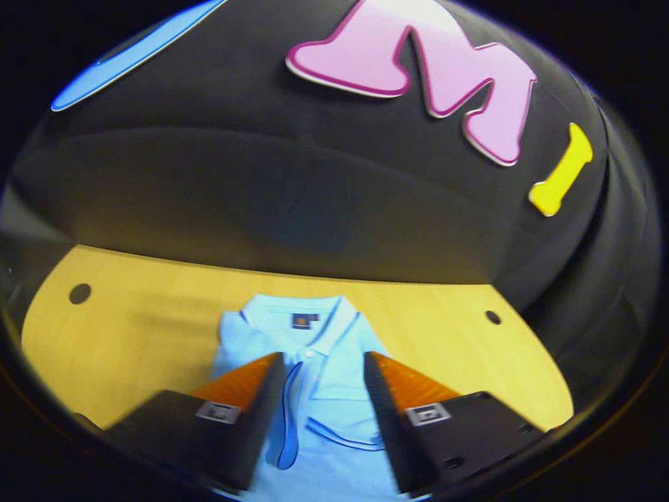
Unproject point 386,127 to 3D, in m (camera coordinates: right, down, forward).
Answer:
(0.051, -0.138, 0.186)

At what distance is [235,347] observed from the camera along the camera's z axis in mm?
234

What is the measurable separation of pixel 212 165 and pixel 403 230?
0.845 ft

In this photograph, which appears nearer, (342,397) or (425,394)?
(425,394)

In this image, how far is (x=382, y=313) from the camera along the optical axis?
347 mm

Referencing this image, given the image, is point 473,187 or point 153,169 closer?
point 153,169

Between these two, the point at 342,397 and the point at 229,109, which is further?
the point at 342,397

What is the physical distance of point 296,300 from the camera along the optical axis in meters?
0.321

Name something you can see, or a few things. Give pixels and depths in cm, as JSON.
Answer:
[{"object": "light blue polo shirt", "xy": [328, 376], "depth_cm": 23.3}]

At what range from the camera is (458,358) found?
0.916 ft

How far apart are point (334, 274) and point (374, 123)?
0.880 feet

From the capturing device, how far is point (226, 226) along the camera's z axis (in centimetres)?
26.4

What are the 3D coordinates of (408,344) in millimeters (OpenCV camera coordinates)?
(111, 156, 297)

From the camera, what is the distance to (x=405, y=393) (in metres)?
0.082

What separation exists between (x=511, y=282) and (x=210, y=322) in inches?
28.71

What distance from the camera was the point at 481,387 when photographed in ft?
0.739

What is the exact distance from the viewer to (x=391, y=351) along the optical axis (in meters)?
0.279

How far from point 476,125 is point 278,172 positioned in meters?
0.241
